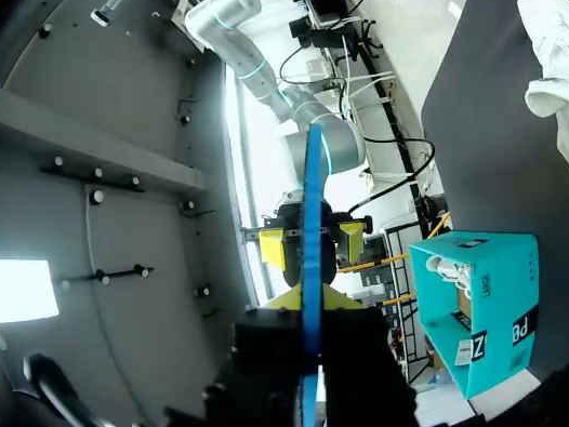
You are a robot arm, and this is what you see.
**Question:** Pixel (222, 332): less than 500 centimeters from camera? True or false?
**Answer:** True.

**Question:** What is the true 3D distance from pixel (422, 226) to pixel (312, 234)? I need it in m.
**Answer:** 3.203 meters.

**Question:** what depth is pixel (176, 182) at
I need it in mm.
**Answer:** 2734 millimeters.

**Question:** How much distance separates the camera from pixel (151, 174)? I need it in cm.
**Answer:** 234.2 centimeters.

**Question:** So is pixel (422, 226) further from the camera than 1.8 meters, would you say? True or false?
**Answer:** True.

